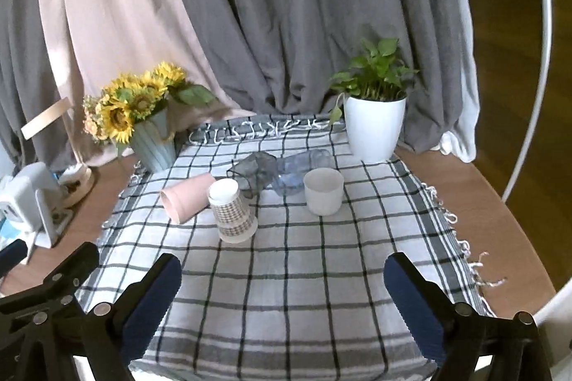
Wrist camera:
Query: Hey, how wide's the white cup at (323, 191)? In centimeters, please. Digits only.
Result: 6.5
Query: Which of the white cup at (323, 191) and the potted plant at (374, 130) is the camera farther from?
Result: potted plant
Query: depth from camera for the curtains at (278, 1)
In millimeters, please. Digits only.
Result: 503
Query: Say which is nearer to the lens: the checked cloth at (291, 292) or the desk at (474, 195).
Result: checked cloth
